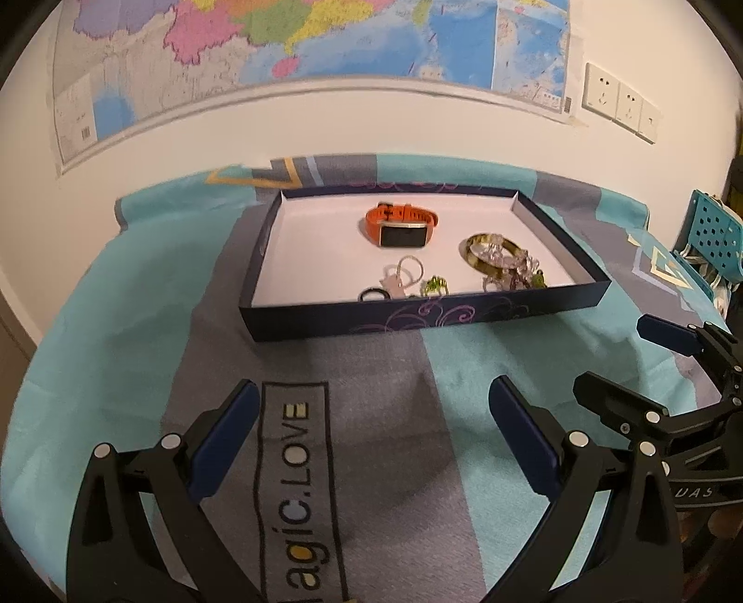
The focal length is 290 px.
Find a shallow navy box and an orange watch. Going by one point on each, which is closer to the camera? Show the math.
Shallow navy box: at (269, 323), depth ≈ 16.8 cm
Orange watch: at (390, 225), depth ≈ 24.1 cm
Comparison: 16.8 < 24.1
Answer: shallow navy box
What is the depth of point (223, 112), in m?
0.286
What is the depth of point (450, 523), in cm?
10.2
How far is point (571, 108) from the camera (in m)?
0.300
